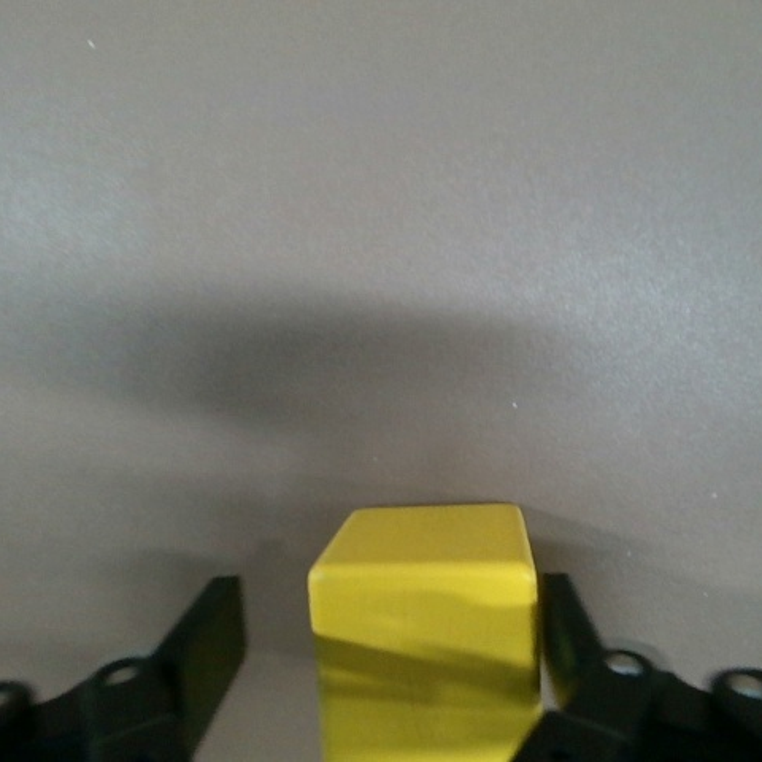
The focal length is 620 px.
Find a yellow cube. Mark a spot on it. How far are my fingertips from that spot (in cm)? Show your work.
Where the fingertips would meet: at (392, 607), depth ≈ 16.4 cm
Yellow cube: at (423, 594), depth ≈ 13.3 cm
Ahead = object depth - fingertip depth = 13.3 - 16.4 = -3.1 cm
Right of the fingertips ≈ 0.9 cm
Down from the fingertips ≈ -1.4 cm
Straight-line distance = √(ahead² + right² + down²) = √((-3.1)² + 0.9² + (-1.4)²) = 3.5 cm
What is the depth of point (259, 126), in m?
0.175
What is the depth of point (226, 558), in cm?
18.5
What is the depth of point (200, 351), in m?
0.181
